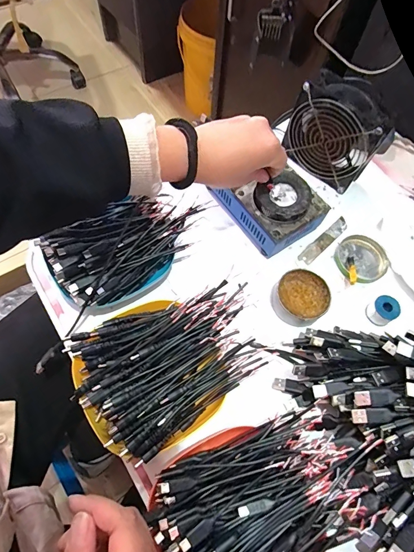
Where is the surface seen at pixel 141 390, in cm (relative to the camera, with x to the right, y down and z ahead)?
(-6.1, 10.7, 32.3)

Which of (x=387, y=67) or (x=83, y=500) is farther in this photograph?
(x=387, y=67)

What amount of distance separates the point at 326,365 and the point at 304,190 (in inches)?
8.25

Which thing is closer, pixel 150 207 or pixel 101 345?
pixel 101 345

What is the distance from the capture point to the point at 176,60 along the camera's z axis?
1.28 m

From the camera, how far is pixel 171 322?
34.5 cm

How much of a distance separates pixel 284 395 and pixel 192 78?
3.756 ft

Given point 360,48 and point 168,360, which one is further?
point 360,48

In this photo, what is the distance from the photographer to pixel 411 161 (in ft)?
1.80

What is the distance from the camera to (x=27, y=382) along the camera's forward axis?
436mm

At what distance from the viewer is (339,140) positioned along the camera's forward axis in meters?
0.45

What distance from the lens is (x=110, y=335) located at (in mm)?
344

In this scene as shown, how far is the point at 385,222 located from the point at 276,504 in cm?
38.4

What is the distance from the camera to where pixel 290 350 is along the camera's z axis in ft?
1.30

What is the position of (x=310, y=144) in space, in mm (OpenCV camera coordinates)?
(145, -183, 487)

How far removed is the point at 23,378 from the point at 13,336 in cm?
5.7

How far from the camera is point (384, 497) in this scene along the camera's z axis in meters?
0.29

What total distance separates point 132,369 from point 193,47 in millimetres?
1123

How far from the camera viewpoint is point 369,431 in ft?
1.03

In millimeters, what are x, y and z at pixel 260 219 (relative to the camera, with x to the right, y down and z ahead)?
(66, -69, 427)

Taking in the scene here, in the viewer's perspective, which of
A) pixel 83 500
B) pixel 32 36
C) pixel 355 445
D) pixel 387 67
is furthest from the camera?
pixel 32 36

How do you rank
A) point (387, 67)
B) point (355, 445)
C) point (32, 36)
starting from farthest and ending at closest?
point (32, 36), point (387, 67), point (355, 445)

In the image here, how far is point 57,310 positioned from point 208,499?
25.2 centimetres
